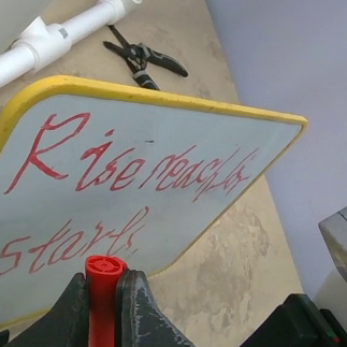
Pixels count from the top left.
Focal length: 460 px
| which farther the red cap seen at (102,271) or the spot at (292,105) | The spot at (292,105). |
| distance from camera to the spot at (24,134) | 17.5 centimetres. |
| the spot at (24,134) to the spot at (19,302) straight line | 17.0 centimetres. |
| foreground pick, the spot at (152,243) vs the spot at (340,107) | The spot at (152,243). |
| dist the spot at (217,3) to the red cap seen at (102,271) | 96.0 centimetres. |
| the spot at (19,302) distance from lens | 30.2 centimetres. |
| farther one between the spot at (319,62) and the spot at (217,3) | The spot at (217,3). |
